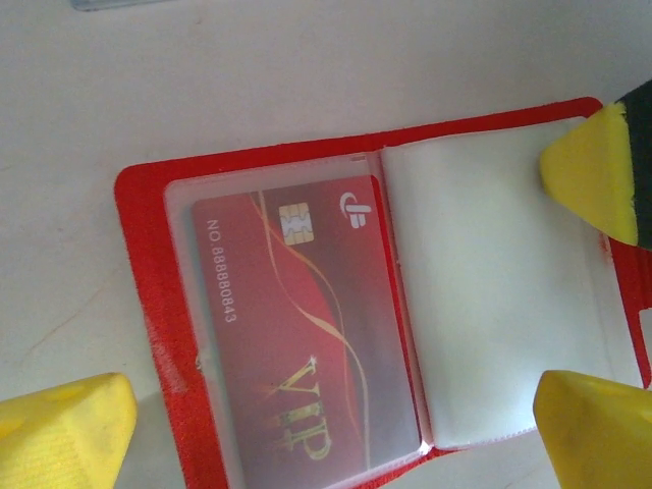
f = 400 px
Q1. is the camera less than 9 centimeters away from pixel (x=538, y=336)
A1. no

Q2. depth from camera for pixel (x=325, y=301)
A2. about 11.3 centimeters

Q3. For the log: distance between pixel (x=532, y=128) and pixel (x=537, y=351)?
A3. about 7.3 centimeters

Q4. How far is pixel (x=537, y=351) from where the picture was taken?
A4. about 12.9 centimeters

